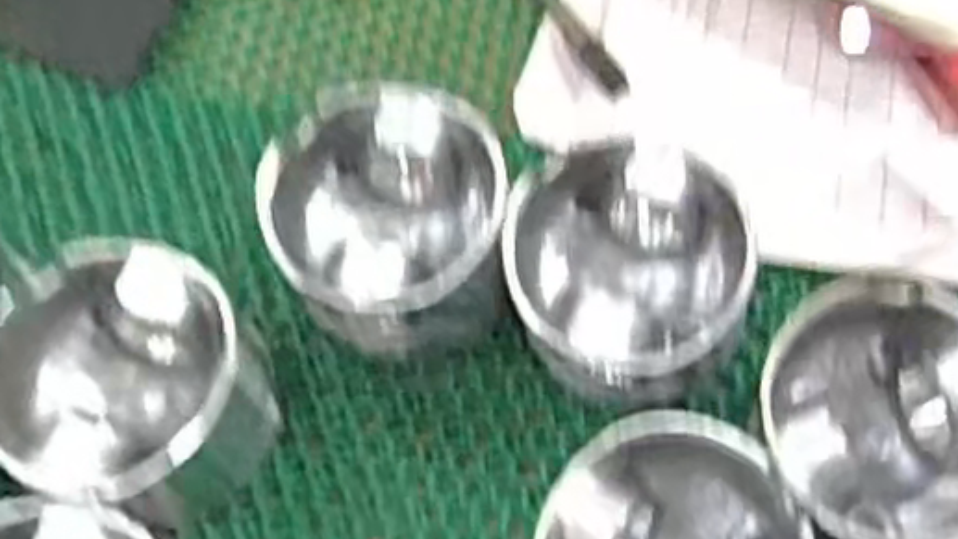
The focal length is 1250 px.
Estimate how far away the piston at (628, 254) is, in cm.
47.1
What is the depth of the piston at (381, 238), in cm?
48.4
